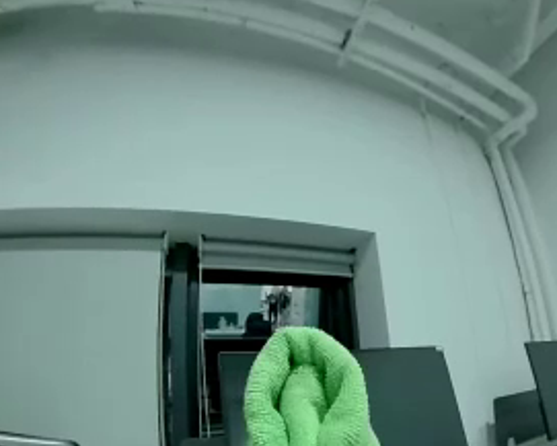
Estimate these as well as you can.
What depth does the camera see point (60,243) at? Around 1.133 m.
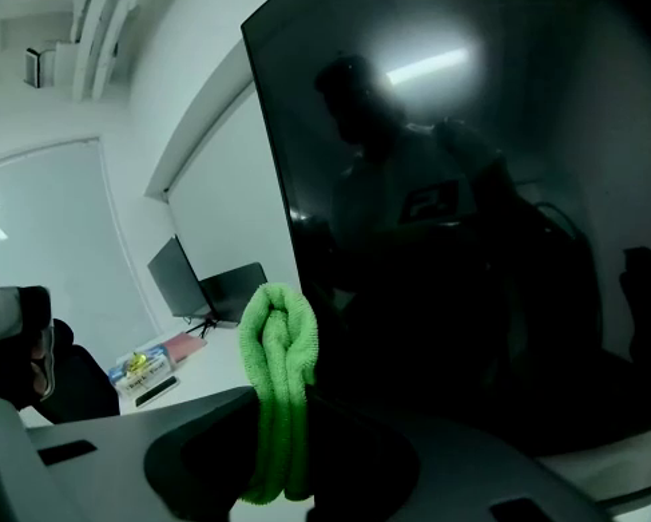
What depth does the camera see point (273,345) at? Around 0.092 m.
